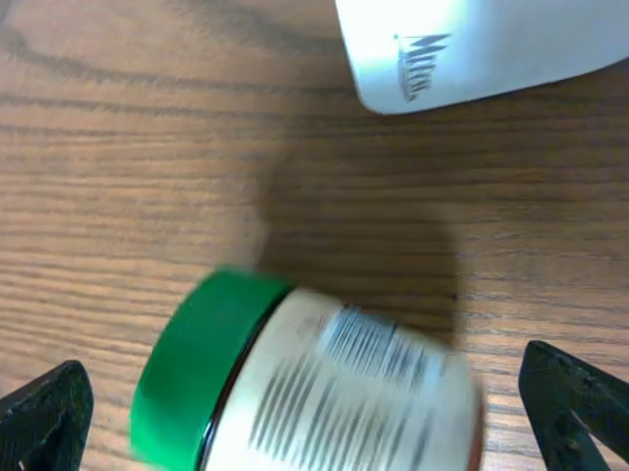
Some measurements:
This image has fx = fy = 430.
camera depth of the spot at <612, 42>:
12 centimeters
depth of the spot at <609, 406>:
7 centimeters
nearest pick (the spot at <448, 109>, the spot at <66, 216>):
the spot at <448, 109>
Euclidean the spot at <0, 128>–the spot at <66, 216>:
6 centimeters
closest to lens, the spot at <117, 155> or the spot at <472, 279>:
the spot at <472, 279>
distance the spot at <612, 42> to the spot at <117, 155>:
18 centimeters
line length the spot at <609, 406> to the spot at <472, 279>:
8 centimeters
